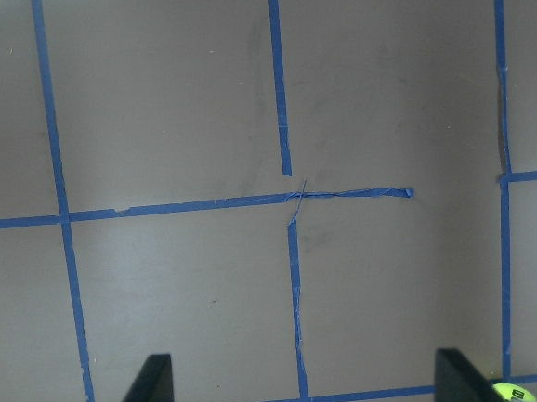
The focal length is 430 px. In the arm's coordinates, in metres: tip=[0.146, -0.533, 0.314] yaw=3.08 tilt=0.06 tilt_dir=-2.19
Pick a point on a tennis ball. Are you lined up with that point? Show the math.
Tennis ball: pixel (523, 395)
Going straight down, the gripper lands at: (273, 243)
Offset right in the image ≈ 0.264 m
Offset up in the image ≈ -0.167 m
Image right, in the arm's axes = (cos(yaw), sin(yaw)) = (cos(3.08), sin(3.08)) = (-0.998, 0.062)
Image up, in the arm's axes = (-sin(yaw), cos(yaw)) = (-0.062, -0.998)
Move = offset right × image right + offset up × image up = 0.264 × (-0.998, 0.062) + (-0.167) × (-0.062, -0.998) = (-0.253, 0.183) m
New position = tip + move = (0.146, -0.533) + (-0.253, 0.183) = (-0.107, -0.350) m
Length of the move = √((-0.253)² + 0.183²) = 0.312 m
Lined up (within 0.02 m)? 0.312 ≥ 0.02, so no
